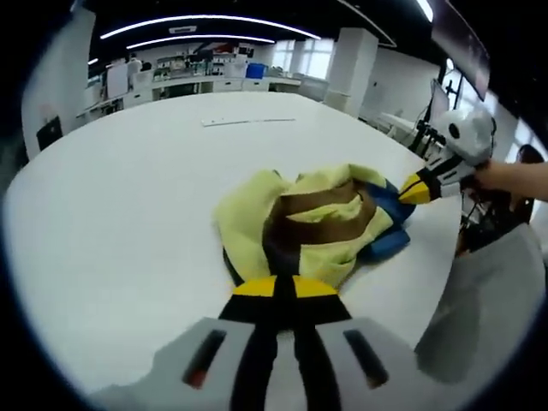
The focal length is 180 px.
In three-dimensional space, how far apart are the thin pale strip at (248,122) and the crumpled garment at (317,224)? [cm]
Somewhere around 43.1 cm.
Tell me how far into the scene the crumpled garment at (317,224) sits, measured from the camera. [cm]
15.5 cm.
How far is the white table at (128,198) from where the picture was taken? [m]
Maybe 0.197 m.
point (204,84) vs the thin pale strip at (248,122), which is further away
Point (204,84) is farther.
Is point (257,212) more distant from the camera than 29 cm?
no
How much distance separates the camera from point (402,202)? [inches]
9.0 in or so.
